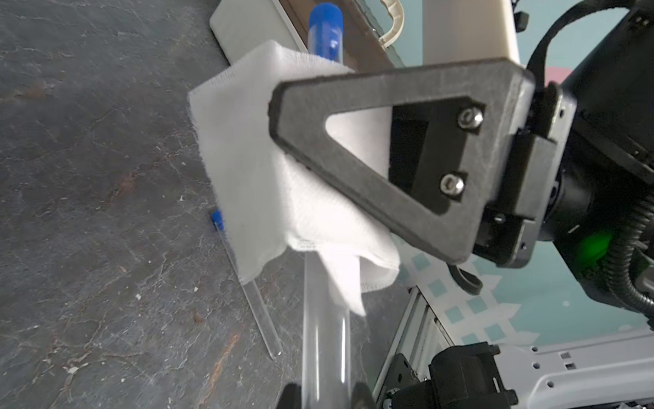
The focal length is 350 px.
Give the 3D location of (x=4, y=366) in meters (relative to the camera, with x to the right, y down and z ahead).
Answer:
(-0.184, 0.087, 0.194)

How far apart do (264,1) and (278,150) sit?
50.9cm

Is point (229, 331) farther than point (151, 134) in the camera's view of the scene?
No

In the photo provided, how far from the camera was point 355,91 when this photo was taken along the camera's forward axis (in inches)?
3.69

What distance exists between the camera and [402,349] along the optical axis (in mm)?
545

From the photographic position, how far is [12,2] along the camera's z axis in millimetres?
320

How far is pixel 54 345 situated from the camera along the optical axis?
0.709 ft

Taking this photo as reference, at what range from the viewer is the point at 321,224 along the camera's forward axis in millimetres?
96

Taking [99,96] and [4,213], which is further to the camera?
[99,96]

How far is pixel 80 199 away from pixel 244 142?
0.250 metres

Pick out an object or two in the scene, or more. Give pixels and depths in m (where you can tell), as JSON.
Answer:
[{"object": "dark grey stone-look table", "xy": [10, 148], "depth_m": 0.255}, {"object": "white folded cloth", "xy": [252, 163], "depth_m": 0.097}, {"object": "blue cap", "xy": [217, 218]}]

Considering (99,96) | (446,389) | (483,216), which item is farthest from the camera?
(446,389)

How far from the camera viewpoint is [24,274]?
222 millimetres

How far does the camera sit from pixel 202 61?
1.716 ft

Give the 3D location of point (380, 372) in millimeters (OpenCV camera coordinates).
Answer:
(73, 215, 471)

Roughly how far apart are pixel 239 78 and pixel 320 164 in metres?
0.034

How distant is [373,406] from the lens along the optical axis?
83 mm

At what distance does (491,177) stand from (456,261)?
2.7 centimetres
